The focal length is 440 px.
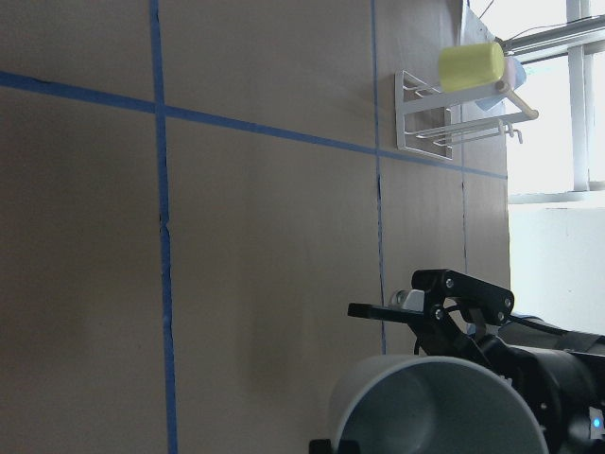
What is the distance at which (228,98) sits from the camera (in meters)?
0.45

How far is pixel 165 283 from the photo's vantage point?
1.276 feet

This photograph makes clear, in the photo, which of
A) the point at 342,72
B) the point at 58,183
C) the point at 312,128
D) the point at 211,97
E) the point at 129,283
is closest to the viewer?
the point at 58,183

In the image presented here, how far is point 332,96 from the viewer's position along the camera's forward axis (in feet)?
1.96

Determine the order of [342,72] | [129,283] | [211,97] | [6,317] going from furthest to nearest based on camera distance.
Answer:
[342,72] > [211,97] > [129,283] > [6,317]

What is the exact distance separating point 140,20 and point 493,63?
517mm

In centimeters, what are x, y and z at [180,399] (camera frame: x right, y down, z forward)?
(-11.1, 15.4, 39.8)

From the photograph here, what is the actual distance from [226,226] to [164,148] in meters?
0.10

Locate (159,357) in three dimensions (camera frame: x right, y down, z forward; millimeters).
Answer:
(-125, 111, 383)

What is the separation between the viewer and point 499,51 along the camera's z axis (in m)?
0.67

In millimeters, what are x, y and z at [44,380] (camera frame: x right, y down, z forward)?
(-183, 107, 310)

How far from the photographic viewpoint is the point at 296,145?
1.759 feet

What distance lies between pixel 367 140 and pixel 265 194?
0.25 m

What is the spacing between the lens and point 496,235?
1223 millimetres

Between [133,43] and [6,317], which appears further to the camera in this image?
[133,43]

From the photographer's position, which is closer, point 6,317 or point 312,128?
point 6,317

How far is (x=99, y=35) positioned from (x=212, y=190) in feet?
0.53

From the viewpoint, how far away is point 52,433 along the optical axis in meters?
0.31

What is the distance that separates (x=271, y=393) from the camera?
49.5cm

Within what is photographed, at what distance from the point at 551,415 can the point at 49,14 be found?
43.3 cm

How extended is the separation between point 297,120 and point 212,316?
25.7cm

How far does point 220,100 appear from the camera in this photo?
1.454 ft

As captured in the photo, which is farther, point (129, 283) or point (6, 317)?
point (129, 283)
